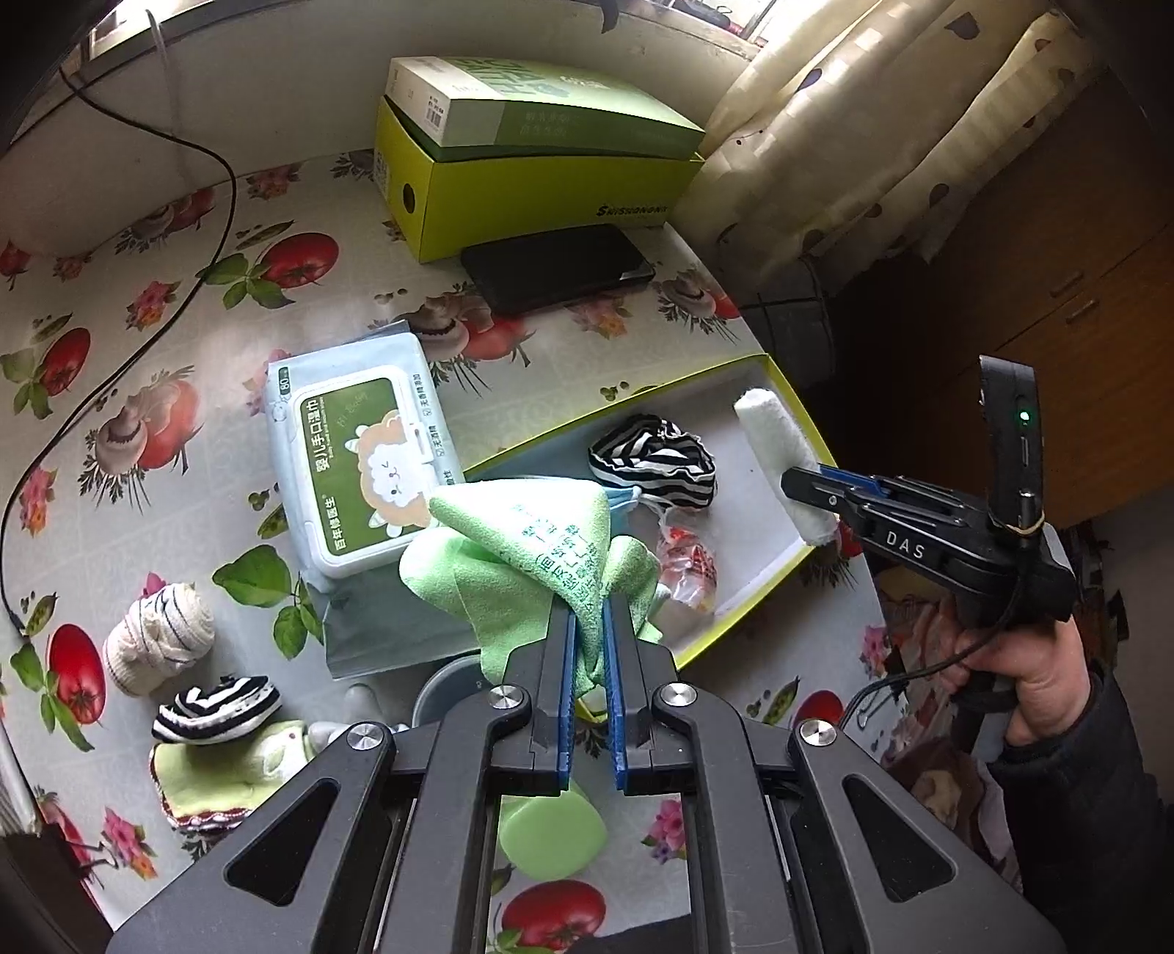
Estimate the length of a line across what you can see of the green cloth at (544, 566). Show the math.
True size ≈ 5.3 cm
Opposite edges: (470, 623), (609, 518)
Size in the image = √((609 − 470)² + (623 − 518)²) = 174 px
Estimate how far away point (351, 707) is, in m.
0.182
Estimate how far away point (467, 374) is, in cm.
29.0
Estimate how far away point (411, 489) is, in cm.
18.8
